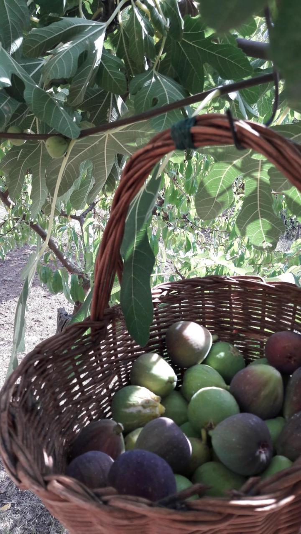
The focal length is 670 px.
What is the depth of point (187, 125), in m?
0.507
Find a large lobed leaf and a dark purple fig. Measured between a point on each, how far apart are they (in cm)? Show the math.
Large lobed leaf: pixel (96, 155), depth ≈ 70.3 cm
Dark purple fig: pixel (142, 475), depth ≈ 49.3 cm
Difference in the image plane ≈ 27.4 cm
Depth difference = 70.3 - 49.3 = 21.0 cm
Straight-line distance = sqrt(difference in the image plane^2 + depth difference^2) = sqrt(27.4^2 + 21.0^2) = 34.5 cm
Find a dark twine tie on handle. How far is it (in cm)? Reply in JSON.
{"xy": [183, 134], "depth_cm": 50.8}
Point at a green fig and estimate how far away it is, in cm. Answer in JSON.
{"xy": [243, 444], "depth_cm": 53.5}
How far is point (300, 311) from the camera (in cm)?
72.4
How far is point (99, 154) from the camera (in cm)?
70.4
